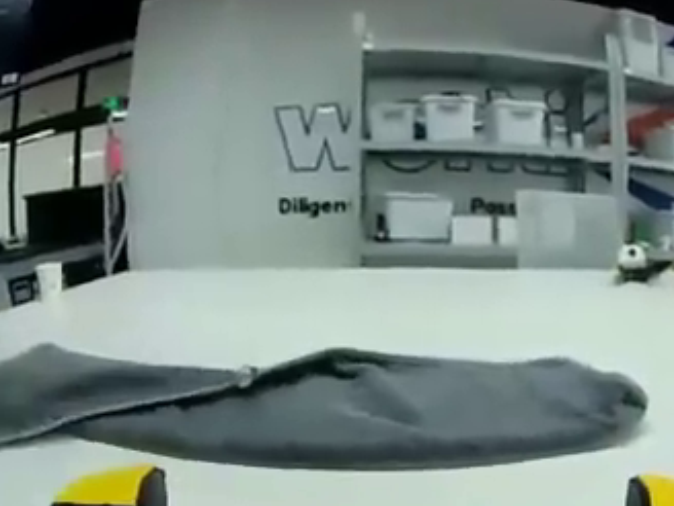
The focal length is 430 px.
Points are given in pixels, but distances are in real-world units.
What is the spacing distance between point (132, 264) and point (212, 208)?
75.4 centimetres

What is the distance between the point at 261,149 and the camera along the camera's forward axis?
2906 millimetres

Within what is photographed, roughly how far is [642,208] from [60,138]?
16.989 feet

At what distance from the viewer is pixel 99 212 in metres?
3.288

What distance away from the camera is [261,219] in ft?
9.721

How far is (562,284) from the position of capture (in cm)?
94.6

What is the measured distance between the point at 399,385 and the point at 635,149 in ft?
10.437

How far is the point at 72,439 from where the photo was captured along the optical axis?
309mm

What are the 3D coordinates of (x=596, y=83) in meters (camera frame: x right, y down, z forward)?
(1.682, -1.163, 2.352)

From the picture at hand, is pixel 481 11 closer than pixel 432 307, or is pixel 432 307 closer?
pixel 432 307

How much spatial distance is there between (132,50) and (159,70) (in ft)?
3.182

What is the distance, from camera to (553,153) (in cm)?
211.9

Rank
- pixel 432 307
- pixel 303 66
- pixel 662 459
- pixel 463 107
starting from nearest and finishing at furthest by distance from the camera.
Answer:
pixel 662 459 → pixel 432 307 → pixel 463 107 → pixel 303 66

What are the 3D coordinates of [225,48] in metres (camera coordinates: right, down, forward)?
(-0.813, -1.442, 2.762)

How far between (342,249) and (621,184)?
6.018 feet

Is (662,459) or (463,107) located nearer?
(662,459)

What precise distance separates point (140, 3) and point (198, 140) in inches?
53.89

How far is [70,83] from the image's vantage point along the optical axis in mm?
3492

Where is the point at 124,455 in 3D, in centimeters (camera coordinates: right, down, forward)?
(-17.7, 16.0, 29.6)

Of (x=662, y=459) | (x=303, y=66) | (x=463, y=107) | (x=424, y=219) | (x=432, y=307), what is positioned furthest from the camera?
(x=303, y=66)

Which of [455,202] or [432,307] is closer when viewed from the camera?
[432,307]

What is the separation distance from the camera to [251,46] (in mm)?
2824

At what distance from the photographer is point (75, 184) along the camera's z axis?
11.883ft
